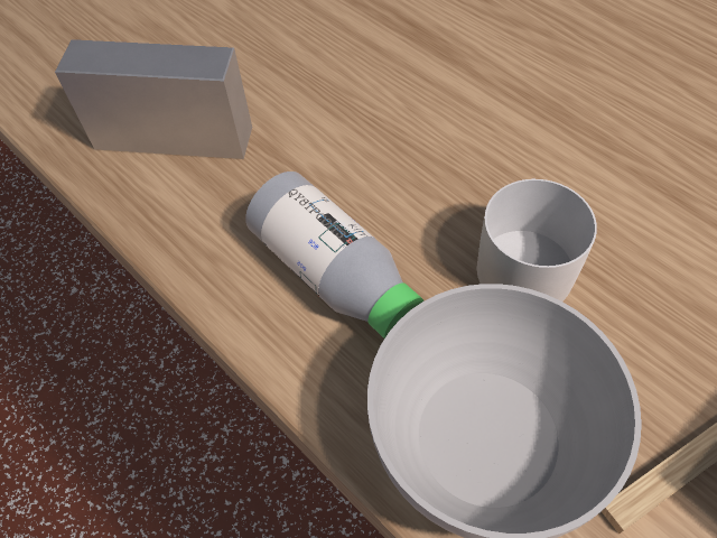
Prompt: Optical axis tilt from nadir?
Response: ~33 deg

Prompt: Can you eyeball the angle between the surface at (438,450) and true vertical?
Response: ~90 deg

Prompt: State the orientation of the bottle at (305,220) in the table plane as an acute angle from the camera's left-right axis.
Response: ~48 deg

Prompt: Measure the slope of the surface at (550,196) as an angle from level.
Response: ~90 deg

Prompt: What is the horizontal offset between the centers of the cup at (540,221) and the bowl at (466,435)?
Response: ~4 in

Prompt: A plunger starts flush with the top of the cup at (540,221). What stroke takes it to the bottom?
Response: ~2 in

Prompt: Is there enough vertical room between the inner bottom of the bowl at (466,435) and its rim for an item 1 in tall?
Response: yes

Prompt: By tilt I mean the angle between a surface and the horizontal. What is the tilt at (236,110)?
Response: ~89 deg

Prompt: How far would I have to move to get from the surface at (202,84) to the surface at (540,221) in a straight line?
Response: ~9 in

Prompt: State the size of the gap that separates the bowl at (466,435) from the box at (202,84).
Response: ~7 in

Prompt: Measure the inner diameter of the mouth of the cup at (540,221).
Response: ~2 in

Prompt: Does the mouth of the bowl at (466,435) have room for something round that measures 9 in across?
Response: no

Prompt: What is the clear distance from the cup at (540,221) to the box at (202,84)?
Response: ~7 in

